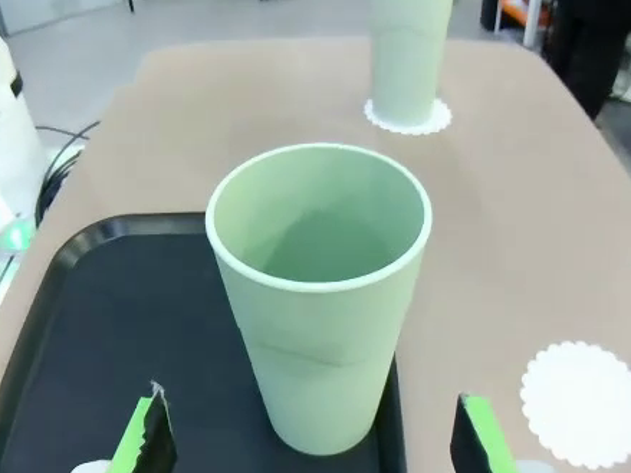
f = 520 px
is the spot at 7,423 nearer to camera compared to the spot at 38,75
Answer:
Yes
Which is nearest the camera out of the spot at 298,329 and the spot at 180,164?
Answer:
spot at 298,329
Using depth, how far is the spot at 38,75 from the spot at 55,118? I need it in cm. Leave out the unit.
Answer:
71.7
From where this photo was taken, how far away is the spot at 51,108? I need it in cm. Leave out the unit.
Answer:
246.3
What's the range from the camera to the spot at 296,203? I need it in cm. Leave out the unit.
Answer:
24.6
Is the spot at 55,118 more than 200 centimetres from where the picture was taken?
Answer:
Yes
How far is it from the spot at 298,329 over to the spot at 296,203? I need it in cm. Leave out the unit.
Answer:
7.8
